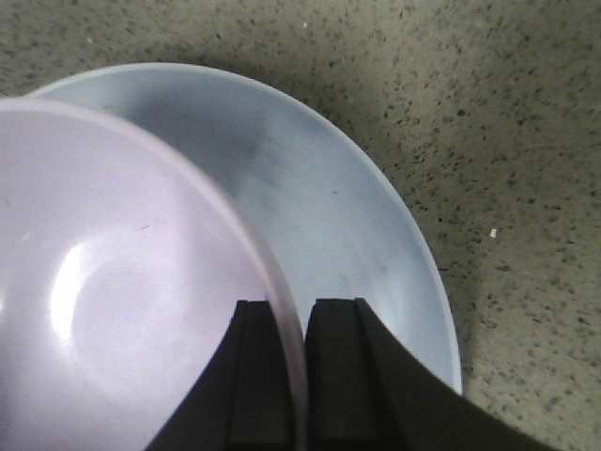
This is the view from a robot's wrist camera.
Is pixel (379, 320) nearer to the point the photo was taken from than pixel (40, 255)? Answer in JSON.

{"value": true}

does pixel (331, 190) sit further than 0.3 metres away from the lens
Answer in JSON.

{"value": false}

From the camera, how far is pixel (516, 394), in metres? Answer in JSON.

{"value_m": 0.169}

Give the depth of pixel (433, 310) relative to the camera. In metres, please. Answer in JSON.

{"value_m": 0.160}

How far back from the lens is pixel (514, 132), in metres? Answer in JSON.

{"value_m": 0.181}

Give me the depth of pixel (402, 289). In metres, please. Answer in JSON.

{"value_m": 0.164}

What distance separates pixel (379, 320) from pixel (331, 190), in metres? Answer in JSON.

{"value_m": 0.074}

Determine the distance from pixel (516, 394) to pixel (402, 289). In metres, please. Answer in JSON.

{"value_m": 0.057}

